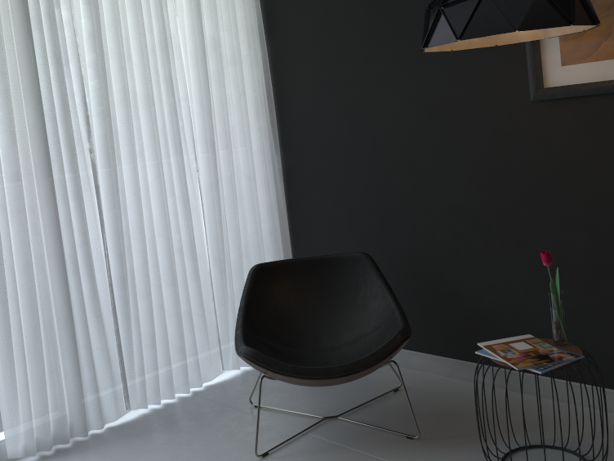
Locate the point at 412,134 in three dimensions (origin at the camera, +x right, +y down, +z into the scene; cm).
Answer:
(52, -48, 359)

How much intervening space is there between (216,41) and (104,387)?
190 cm

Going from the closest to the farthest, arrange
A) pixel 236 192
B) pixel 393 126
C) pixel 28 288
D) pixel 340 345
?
pixel 28 288
pixel 340 345
pixel 393 126
pixel 236 192

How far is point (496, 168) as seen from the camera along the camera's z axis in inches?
130

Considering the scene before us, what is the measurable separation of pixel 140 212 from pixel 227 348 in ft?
3.15

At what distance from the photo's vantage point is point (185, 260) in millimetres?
3852

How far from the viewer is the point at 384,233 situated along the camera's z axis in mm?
3848

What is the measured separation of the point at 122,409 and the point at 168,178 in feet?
3.87

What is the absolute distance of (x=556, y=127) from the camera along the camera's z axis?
308 centimetres

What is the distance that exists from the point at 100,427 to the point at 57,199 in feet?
3.65

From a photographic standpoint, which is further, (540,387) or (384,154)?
(384,154)

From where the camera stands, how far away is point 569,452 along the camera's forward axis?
286 centimetres

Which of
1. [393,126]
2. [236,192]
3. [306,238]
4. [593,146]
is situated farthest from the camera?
[306,238]

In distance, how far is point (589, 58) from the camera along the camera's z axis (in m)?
2.91

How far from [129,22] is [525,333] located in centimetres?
243

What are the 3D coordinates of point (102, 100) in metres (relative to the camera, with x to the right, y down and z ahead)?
(-0.99, -0.63, 3.40)

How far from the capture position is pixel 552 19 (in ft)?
7.39

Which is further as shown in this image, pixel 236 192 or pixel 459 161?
pixel 236 192

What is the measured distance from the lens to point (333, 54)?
3.85 meters

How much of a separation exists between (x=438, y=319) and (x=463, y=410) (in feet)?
1.72

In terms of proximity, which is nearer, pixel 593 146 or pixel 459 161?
pixel 593 146

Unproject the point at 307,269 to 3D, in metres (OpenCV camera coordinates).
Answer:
(0.00, 0.19, 3.63)

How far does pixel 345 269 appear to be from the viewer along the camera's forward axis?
3605 millimetres
